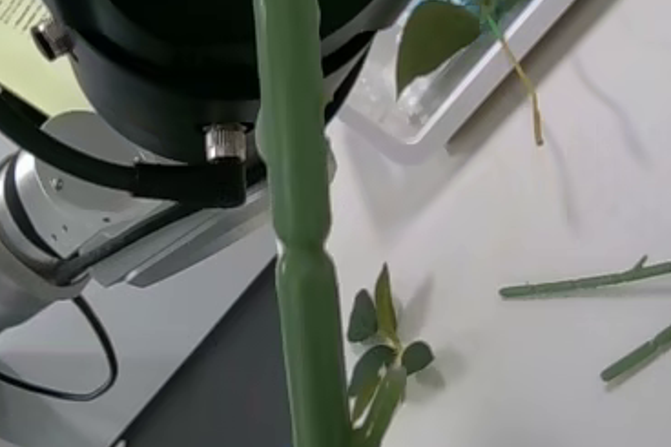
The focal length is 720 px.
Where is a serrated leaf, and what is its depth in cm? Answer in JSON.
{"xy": [431, 33], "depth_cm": 63.0}
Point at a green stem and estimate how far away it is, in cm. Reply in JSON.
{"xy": [640, 269], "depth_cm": 38.1}
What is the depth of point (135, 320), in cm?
295.3
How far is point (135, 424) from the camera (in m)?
3.264
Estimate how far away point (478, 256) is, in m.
0.510
